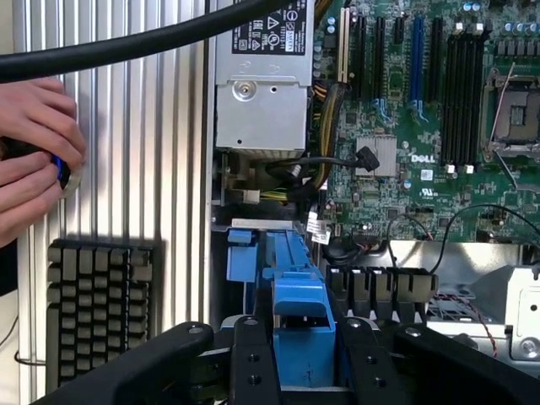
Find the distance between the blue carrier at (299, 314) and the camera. 4.5 in
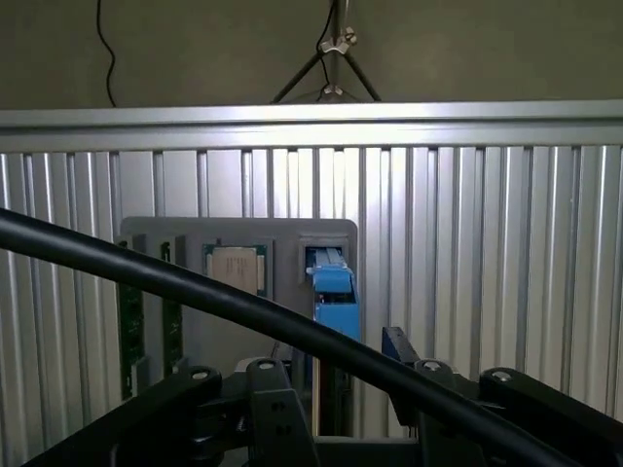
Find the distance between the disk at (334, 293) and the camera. 7.1 in
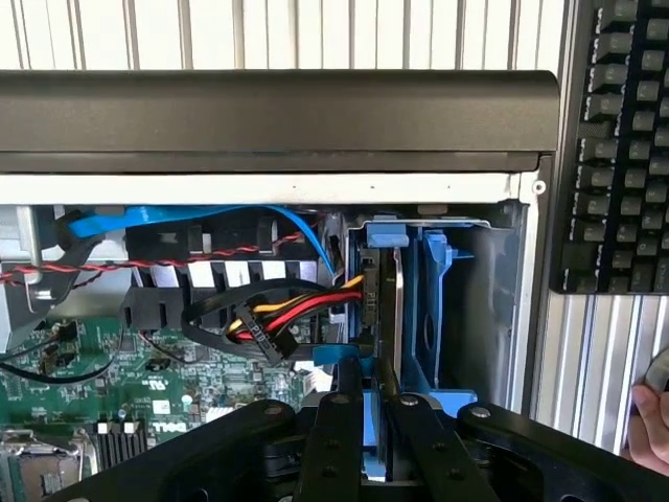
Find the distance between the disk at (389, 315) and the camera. 7.0 in
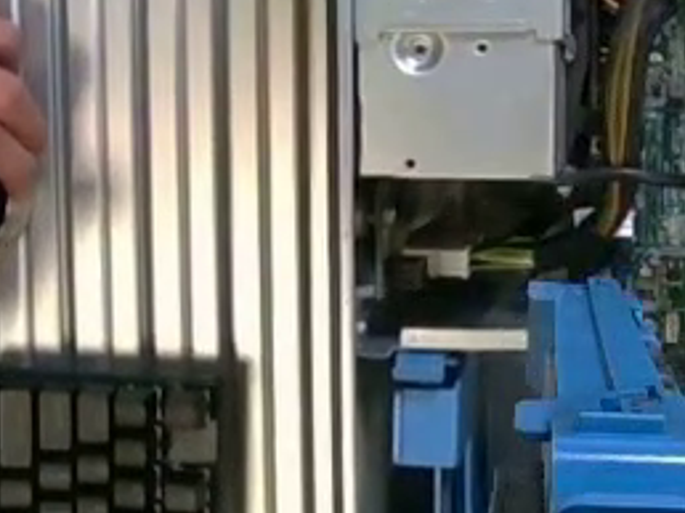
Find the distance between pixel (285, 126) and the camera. 20.2 in
